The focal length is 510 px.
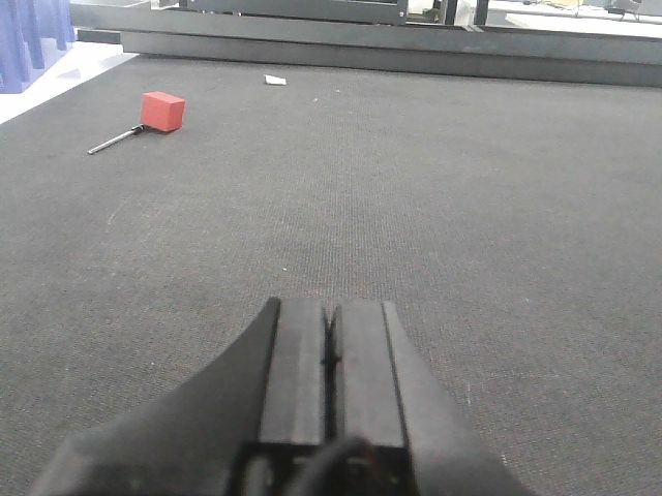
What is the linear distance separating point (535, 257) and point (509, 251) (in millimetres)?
19

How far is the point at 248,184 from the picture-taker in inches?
19.28

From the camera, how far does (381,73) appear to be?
1.012m

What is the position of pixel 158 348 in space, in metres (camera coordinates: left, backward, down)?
(0.085, -0.281, 0.067)

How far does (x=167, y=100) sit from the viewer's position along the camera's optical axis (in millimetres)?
606

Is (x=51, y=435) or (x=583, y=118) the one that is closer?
(x=51, y=435)

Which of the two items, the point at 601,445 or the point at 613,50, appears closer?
the point at 601,445

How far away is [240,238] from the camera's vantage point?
0.397 meters

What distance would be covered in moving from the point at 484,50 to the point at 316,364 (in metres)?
1.060

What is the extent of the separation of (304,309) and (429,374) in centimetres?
3.0

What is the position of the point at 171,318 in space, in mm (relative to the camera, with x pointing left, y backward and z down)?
(85, -304, 55)

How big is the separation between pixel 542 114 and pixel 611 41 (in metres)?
0.376

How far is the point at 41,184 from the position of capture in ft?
1.519

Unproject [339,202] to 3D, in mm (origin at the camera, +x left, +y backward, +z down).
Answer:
(-22, -468, -21)

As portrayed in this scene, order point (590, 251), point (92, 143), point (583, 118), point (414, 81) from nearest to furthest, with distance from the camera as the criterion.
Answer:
point (590, 251) → point (92, 143) → point (583, 118) → point (414, 81)

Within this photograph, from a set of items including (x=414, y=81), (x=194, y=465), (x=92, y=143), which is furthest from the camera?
(x=414, y=81)

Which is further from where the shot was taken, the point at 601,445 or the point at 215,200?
the point at 215,200

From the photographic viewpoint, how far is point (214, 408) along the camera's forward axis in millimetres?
75

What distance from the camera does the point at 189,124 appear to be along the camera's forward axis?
0.641 m

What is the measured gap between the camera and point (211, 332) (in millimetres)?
295

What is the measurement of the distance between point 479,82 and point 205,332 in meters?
0.862

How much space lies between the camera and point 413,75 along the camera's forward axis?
1.012m

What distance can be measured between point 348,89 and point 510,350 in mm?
640
